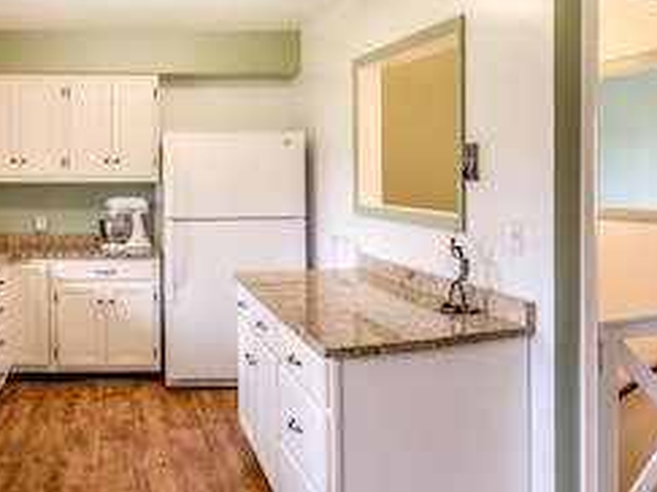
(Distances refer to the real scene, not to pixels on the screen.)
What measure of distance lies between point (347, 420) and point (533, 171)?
3.38 ft

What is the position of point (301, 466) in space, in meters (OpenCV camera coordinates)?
(-0.12, 0.79, 2.44)

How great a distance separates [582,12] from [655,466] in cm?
170

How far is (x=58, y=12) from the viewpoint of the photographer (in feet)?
13.0

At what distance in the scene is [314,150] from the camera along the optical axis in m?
4.57

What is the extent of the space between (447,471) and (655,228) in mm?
2009

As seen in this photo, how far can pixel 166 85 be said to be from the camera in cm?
493

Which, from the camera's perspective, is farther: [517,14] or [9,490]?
[9,490]

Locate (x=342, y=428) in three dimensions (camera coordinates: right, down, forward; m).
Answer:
(0.02, 0.56, 2.12)

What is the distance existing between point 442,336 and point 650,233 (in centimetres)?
191

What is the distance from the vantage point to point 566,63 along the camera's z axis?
7.39ft

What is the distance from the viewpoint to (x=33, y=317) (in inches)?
167

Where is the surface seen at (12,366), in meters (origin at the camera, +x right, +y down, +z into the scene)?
(-2.13, 0.80, 4.24)

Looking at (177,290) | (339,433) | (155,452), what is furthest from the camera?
(177,290)

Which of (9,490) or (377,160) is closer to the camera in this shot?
(9,490)

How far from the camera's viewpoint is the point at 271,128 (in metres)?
5.13

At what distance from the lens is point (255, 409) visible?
3149 millimetres

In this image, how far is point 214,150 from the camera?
4273 mm

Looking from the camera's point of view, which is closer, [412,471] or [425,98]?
[412,471]

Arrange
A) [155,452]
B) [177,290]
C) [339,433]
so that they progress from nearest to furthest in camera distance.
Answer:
[339,433] < [155,452] < [177,290]

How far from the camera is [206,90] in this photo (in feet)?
16.3

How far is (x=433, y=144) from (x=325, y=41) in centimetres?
103

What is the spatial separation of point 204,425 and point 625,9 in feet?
10.4
